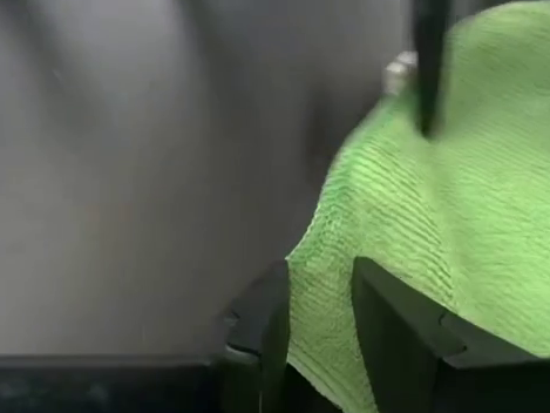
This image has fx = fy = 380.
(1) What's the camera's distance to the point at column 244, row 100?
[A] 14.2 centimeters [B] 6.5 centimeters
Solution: A
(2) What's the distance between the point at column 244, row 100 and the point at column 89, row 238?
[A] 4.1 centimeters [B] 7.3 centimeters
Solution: B
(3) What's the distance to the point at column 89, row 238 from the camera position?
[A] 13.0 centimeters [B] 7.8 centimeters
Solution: A
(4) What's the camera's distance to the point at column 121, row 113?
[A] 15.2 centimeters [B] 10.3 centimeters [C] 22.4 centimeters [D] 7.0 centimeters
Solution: A
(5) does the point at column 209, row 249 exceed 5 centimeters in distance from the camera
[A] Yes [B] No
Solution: A
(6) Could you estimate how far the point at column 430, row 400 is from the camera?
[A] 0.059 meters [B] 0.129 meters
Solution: A
